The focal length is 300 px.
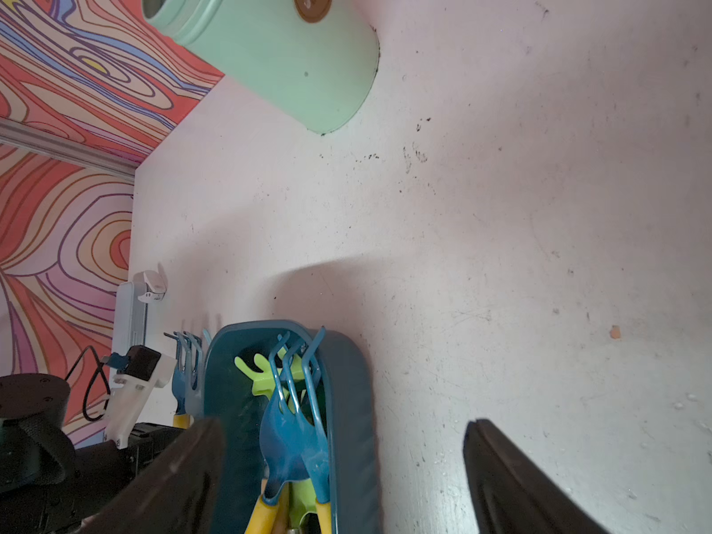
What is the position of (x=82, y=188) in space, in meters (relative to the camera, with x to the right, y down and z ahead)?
(-0.624, -0.166, 0.662)

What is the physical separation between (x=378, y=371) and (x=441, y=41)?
0.253 meters

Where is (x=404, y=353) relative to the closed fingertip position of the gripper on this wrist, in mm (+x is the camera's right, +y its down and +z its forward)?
(39, 12, 137)

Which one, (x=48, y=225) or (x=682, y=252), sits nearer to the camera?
(x=682, y=252)

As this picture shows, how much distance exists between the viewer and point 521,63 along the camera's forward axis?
0.203m

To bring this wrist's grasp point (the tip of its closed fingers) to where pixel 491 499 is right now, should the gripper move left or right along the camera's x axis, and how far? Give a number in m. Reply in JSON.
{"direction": "right", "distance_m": 0.039}

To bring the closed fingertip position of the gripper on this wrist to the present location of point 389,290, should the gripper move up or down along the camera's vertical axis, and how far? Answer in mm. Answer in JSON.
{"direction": "up", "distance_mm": 33}

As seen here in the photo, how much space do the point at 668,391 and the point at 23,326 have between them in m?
0.900

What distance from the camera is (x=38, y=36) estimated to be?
43.2 centimetres

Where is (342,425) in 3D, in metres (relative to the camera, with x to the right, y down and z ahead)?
(-0.009, 0.097, 0.196)

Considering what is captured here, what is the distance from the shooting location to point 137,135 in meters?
0.640

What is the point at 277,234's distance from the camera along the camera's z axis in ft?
1.130

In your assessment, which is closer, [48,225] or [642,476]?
[642,476]

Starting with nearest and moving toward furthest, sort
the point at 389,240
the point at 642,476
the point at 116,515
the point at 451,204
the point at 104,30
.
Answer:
the point at 116,515
the point at 642,476
the point at 451,204
the point at 389,240
the point at 104,30

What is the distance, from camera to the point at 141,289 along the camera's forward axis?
562mm

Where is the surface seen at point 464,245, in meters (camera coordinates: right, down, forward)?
(0.076, -0.014, 0.213)

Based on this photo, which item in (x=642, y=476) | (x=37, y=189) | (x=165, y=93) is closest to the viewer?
(x=642, y=476)

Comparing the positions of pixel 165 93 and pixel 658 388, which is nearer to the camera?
pixel 658 388

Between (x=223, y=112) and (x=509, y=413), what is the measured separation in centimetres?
51.2

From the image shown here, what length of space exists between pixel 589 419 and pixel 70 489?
383 millimetres

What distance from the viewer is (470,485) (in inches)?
3.65

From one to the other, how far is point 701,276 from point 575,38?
5.65 inches

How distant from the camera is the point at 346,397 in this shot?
0.674ft

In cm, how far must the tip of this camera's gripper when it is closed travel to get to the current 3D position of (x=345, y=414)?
11.3

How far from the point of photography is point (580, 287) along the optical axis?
17.1 centimetres

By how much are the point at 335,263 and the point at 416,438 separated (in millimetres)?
151

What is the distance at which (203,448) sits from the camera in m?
0.086
